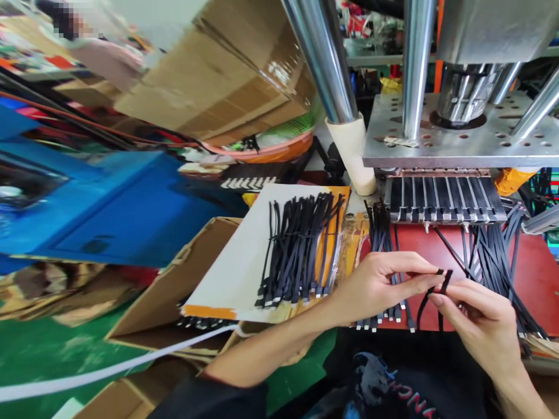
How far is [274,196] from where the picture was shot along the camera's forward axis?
574 millimetres

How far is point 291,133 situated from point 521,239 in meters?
0.755

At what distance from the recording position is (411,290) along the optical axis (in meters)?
0.147

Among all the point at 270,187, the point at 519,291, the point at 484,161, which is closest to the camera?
the point at 484,161

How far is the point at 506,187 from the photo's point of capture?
0.746ft

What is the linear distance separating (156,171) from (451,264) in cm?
98.8

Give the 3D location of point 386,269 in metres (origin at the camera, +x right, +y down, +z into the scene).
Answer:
(0.094, 0.081, 0.161)

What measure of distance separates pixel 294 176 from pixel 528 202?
737mm

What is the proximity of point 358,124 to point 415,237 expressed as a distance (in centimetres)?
30.7

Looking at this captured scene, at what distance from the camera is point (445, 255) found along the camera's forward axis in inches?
10.38

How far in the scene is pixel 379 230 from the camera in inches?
14.50

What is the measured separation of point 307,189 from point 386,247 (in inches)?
11.70

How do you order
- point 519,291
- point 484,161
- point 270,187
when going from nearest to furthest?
point 484,161, point 519,291, point 270,187

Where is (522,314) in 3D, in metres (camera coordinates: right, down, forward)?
(0.349, 0.232, 0.147)

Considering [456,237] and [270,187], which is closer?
[456,237]

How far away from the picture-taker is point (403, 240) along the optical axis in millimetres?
328

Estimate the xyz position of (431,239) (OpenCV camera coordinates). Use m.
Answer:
(0.288, 0.089, 0.297)

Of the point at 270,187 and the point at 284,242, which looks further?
the point at 270,187

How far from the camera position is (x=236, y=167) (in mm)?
815

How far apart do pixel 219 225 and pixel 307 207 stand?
46.8 centimetres

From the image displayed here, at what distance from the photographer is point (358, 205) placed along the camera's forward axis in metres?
0.444

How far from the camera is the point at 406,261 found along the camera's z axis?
0.155m
